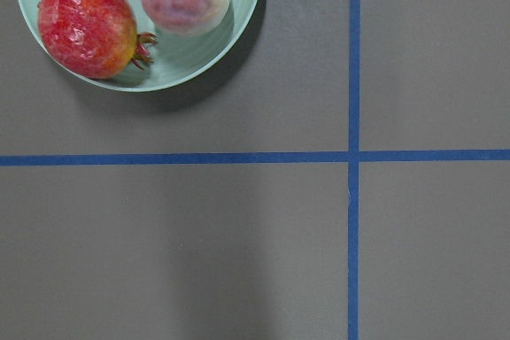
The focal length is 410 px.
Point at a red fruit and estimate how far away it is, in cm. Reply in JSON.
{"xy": [86, 38], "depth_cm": 33.3}
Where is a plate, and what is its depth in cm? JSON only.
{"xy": [168, 70], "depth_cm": 38.3}
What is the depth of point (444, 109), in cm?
38.6
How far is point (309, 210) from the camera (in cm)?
39.7
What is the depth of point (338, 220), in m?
0.40
